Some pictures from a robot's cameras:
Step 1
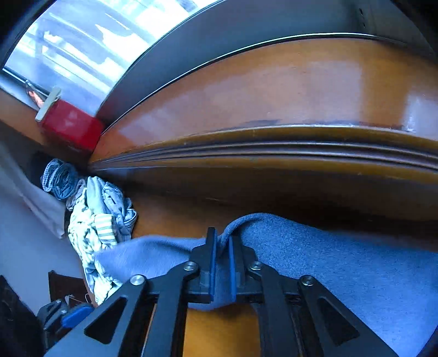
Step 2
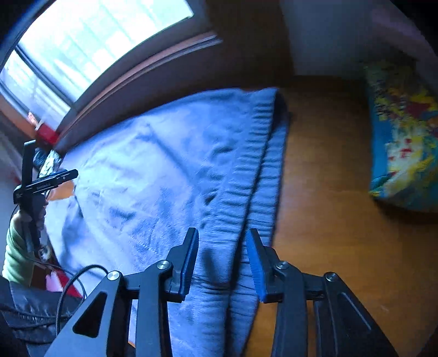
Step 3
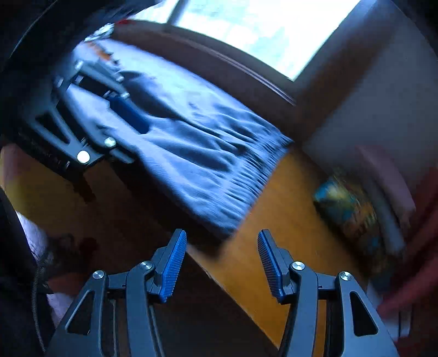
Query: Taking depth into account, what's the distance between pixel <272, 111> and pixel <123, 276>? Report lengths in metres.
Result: 0.497 m
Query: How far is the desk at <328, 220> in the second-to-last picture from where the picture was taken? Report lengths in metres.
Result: 0.117 m
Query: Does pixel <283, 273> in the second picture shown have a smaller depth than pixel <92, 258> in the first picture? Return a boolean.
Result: true
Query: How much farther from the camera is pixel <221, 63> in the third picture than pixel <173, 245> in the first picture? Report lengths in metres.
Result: 0.296 m
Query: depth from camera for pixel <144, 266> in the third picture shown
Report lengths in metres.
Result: 0.069 m
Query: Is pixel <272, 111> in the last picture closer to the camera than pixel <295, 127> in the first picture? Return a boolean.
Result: false
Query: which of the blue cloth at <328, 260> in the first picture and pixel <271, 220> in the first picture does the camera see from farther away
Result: pixel <271, 220> in the first picture
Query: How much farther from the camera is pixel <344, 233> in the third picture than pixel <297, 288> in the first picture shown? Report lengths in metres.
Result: 0.215 m
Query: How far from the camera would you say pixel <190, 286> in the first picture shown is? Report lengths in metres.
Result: 0.063 m
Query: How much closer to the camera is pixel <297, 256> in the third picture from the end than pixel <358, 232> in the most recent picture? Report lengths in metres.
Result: 0.162 m
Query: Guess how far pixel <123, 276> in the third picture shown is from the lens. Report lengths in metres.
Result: 0.066 m
